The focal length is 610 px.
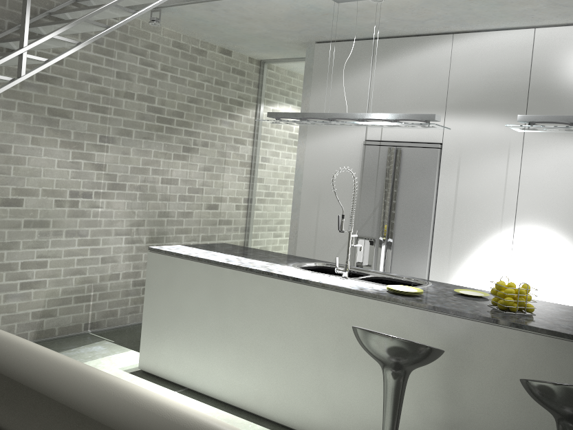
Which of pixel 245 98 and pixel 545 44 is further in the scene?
pixel 245 98

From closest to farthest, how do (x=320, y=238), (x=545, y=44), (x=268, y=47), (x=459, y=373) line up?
(x=459, y=373) → (x=545, y=44) → (x=320, y=238) → (x=268, y=47)

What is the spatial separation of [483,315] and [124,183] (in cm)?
376

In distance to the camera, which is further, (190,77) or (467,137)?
(190,77)

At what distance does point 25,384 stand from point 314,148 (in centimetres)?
396

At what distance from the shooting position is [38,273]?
5.20 m

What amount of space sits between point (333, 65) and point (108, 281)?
3.02 m

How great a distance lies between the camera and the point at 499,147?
16.6 feet

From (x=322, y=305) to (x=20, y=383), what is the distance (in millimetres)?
1791

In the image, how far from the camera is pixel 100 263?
5721mm

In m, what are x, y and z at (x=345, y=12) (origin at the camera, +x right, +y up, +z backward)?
(0.48, 1.66, -4.97)

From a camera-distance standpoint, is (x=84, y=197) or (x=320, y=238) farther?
(x=320, y=238)

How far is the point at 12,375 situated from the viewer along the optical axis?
2.76 meters

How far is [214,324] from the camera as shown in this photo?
4.32 metres

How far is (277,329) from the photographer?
400 centimetres

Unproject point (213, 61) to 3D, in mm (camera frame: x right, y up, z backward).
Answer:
(-803, 1688, -6652)

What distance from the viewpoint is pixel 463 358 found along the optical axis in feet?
10.8

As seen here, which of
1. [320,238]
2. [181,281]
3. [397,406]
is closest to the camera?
[397,406]

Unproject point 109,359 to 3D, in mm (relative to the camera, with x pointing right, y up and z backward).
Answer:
(-1451, -1180, -4989)

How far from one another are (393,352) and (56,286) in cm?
355

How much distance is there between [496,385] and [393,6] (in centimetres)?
291

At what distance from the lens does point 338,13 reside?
5010 mm

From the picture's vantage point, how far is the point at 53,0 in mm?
5010
